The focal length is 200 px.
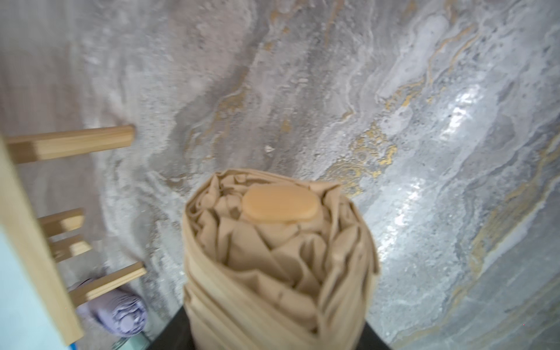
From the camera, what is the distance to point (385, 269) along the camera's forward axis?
0.495 feet

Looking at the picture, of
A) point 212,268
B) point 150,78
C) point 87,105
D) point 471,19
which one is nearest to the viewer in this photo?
point 212,268

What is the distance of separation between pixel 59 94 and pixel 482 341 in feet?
1.396

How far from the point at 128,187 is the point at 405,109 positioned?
0.265 metres

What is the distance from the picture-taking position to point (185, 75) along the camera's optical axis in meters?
0.149

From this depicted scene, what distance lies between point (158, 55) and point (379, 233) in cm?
20.8

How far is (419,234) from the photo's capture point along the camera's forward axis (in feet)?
0.436

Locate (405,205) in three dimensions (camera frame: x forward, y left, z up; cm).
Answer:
(13.0, -9.1, -2.1)

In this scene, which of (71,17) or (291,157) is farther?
(71,17)

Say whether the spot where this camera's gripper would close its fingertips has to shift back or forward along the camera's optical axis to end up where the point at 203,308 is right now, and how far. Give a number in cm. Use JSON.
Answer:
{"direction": "back", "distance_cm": 3.9}

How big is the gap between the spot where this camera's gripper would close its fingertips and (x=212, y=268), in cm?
5.1

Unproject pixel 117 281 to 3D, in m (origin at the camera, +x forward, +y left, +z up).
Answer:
(0.239, 0.185, -0.124)

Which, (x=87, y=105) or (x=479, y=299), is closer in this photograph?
(x=479, y=299)

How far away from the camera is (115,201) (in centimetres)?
23.8

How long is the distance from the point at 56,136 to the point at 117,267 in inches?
9.15

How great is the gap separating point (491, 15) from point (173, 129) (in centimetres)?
20.4

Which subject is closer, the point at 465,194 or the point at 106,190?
the point at 465,194

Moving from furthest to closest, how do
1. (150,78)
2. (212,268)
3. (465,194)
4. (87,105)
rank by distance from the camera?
(87,105) → (150,78) → (465,194) → (212,268)

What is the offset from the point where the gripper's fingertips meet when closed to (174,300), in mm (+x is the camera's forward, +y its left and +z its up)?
(181, 134, -118)

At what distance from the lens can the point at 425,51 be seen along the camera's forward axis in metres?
0.100

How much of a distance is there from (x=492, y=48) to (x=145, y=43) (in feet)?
0.702

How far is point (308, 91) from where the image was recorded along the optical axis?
0.411ft

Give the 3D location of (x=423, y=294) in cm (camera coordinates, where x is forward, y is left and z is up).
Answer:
(14.8, -11.7, -8.6)

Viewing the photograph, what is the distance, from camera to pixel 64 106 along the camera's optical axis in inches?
8.13

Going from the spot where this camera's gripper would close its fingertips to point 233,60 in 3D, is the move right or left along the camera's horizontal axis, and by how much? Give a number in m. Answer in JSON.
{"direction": "left", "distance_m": 0.025}

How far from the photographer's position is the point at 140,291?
301 mm

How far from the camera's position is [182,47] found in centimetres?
14.3
